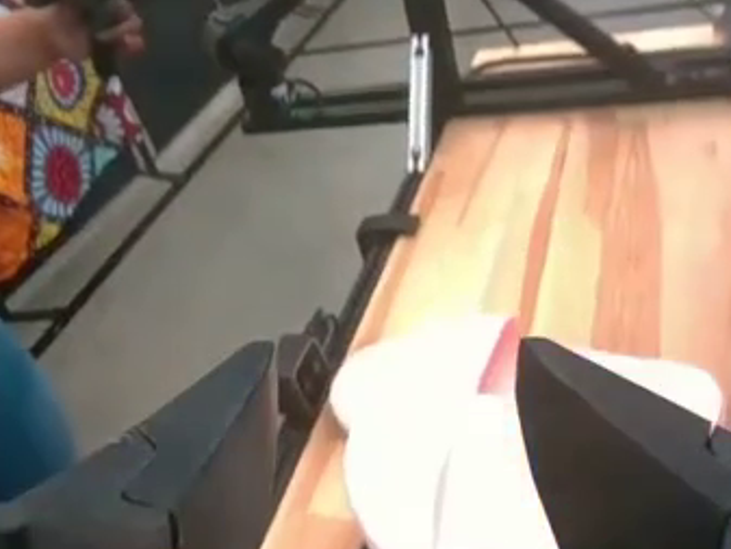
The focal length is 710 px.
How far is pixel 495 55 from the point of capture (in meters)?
0.86

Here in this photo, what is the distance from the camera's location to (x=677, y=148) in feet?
2.24

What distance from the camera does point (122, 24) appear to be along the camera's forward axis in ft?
2.23

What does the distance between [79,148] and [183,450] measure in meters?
2.84

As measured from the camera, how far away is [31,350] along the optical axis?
2.25 metres

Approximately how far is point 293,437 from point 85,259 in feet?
7.67

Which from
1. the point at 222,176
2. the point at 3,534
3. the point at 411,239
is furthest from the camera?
the point at 222,176

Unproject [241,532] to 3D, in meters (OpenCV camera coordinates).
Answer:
(-0.014, 0.029, 0.081)

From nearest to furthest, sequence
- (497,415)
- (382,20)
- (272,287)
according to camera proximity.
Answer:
(497,415), (272,287), (382,20)

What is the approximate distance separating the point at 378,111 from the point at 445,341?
46.3 centimetres

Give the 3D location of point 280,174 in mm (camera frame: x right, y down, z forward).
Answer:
(-332, -389, 2738)

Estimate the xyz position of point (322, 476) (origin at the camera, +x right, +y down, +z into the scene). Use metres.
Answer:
(-0.031, 0.140, 0.498)

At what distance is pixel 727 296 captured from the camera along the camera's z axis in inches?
20.87

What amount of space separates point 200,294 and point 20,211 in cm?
72.0

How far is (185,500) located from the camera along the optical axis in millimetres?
61

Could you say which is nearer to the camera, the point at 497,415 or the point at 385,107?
the point at 497,415

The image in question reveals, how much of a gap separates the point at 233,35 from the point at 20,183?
1830 mm

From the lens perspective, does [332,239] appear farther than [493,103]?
Yes

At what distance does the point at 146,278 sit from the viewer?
2.42 m

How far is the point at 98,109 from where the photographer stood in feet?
9.02

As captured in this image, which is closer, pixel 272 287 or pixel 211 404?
pixel 211 404

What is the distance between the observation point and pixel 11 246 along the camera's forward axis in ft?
7.69

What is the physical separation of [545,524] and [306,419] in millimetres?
256
